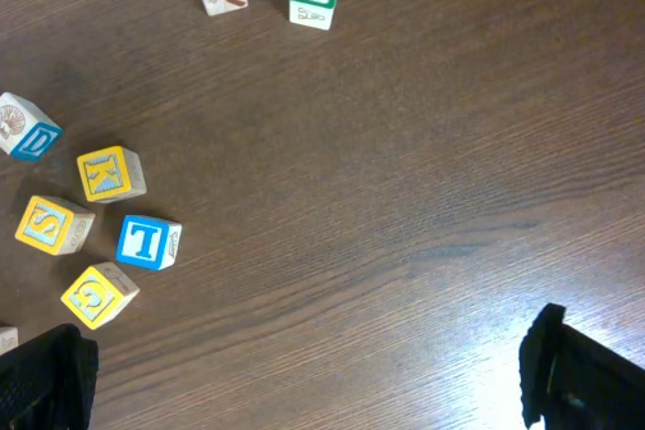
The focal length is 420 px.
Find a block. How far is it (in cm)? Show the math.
Location: (15, 123)
Edges: (1, 147), (37, 109)
Apparent span = sqrt((37 - 1)^2 + (147 - 109)^2) = 52 px
Actual span: about 3.3 cm
Distance from the camera = focal length * actual span / apparent span = 420 * 3.3 / 52 = 26.7 cm
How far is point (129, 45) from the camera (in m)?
0.304
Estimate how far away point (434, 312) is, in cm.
29.2
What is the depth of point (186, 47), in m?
0.304
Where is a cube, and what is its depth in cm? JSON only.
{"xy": [55, 223], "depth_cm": 26.6}
